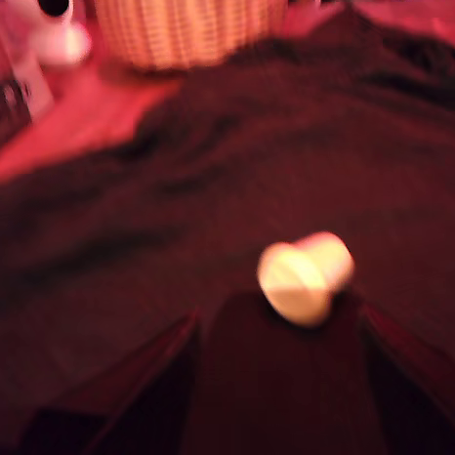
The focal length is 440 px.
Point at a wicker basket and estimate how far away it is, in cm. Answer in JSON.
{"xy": [190, 26], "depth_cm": 46.0}
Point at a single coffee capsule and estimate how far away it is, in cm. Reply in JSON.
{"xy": [304, 275], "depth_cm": 20.2}
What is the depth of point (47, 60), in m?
0.543
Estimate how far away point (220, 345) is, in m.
0.211
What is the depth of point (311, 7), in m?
0.649
